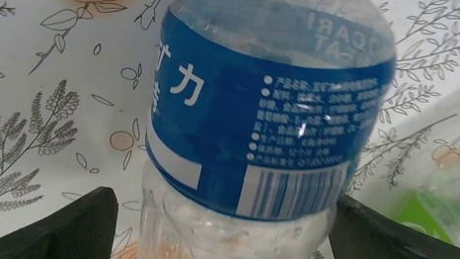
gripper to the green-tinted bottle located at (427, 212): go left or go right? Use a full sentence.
With the gripper as reference, the green-tinted bottle located at (427, 212) sits to the right.

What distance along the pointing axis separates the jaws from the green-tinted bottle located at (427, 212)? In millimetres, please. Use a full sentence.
Along the tool axis, the green-tinted bottle located at (427, 212) sits beyond the tool tip by 12 mm.

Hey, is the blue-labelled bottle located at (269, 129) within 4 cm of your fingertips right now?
No.

